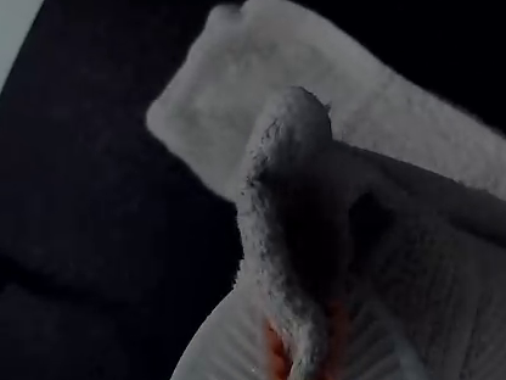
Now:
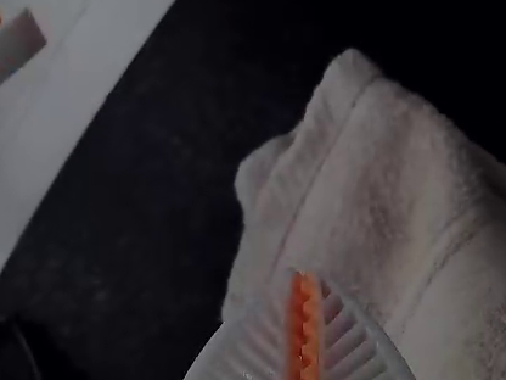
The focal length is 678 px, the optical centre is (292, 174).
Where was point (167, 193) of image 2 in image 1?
[73, 105]
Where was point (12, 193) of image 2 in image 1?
out of view
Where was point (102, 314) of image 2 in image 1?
[37, 215]
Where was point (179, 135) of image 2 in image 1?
[77, 60]
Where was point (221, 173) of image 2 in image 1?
[112, 77]
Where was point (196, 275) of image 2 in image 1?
[102, 157]
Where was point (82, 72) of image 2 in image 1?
out of view
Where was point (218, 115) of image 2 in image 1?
[104, 36]
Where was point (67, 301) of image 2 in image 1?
[8, 216]
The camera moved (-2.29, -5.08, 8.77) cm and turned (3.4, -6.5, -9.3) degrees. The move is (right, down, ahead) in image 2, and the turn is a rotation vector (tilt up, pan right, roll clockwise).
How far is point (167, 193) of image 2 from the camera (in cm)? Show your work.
In image 1: (73, 105)
Lens distortion: too large to triangulate
Estimated depth ≈ 36.5 cm
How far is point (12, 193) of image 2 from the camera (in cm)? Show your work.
In image 1: out of view, so can't triangulate
Estimated depth ≈ 53.4 cm
